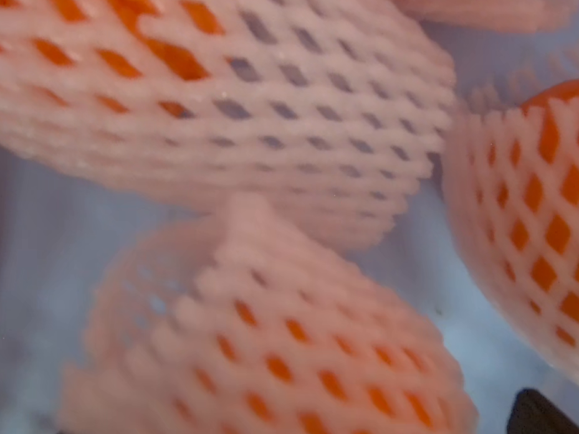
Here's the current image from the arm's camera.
**Guess how far the spot at pixel (x=38, y=193) is from the lens.
A: 4.6 inches B: 2.6 inches**
A

**distance camera the spot at pixel (x=38, y=258)
A: 2.3 inches B: 4.7 inches C: 1.1 inches**
B

**I'd like the distance from the camera to the spot at pixel (x=17, y=141).
A: 1.8 inches B: 3.0 inches C: 4.9 inches**
B

**Guess how far the spot at pixel (x=366, y=40) is from the lens.
A: 5.7 inches B: 3.1 inches C: 1.7 inches**
B

**distance camera the spot at pixel (x=31, y=420)
A: 4.9 inches B: 3.1 inches**
A

**how far apart the spot at pixel (x=17, y=141) and the spot at pixel (x=366, y=40)
A: 4.0 inches B: 2.6 inches C: 1.7 inches D: 6.1 inches**
B

**depth of the spot at pixel (x=479, y=243)
A: 1.5 inches B: 4.0 inches C: 2.4 inches D: 0.9 inches**
B

